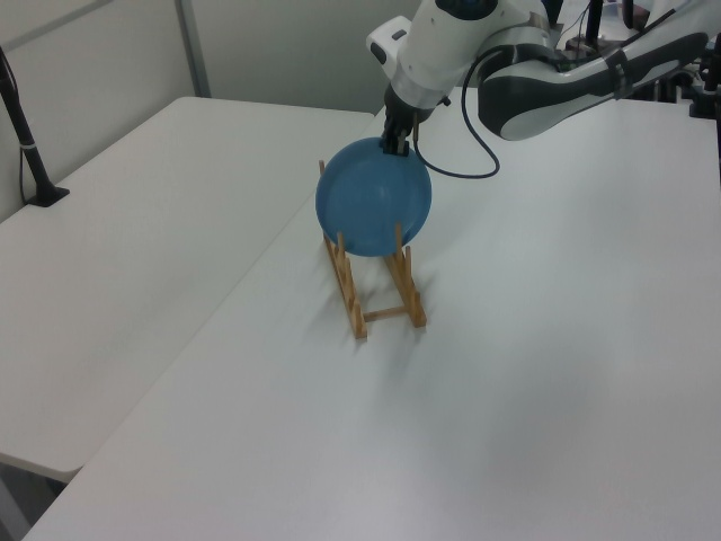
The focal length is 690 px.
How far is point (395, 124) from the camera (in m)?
1.004
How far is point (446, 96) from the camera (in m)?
0.916
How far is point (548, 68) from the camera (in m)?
0.806
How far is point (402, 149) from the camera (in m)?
1.005
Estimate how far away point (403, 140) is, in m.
1.002
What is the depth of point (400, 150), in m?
1.005
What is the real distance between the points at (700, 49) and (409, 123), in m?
0.375
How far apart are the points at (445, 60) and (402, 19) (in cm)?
14.7
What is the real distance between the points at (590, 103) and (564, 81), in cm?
4.6
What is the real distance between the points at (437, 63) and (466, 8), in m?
0.079
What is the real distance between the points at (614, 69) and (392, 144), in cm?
33.5
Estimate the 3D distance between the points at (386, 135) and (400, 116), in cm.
8.9
